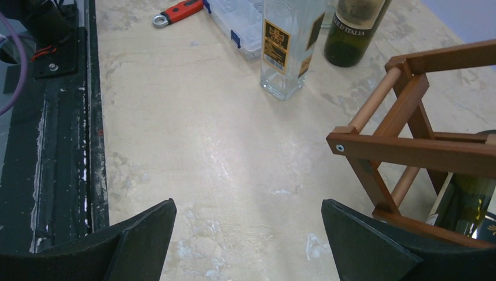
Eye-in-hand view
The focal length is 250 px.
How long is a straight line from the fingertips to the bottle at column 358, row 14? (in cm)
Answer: Around 36.1 centimeters, I'd say.
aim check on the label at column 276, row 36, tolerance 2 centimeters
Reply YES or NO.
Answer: NO.
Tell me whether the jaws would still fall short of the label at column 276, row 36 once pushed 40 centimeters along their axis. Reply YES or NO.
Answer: NO.
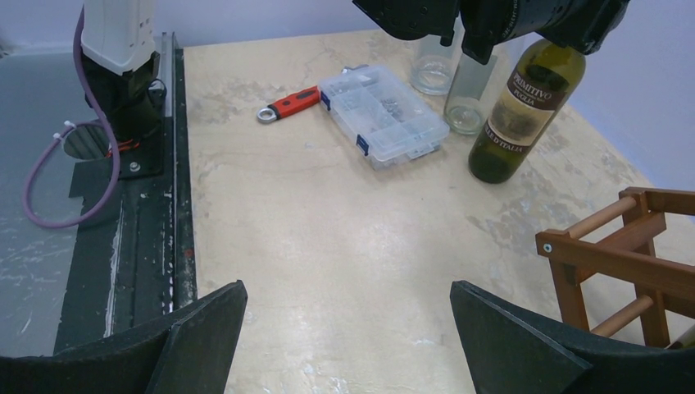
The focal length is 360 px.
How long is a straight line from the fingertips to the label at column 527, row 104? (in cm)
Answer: Around 38.0 centimeters, I'd say.
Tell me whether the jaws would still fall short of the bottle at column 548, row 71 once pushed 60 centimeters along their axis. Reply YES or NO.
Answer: NO.
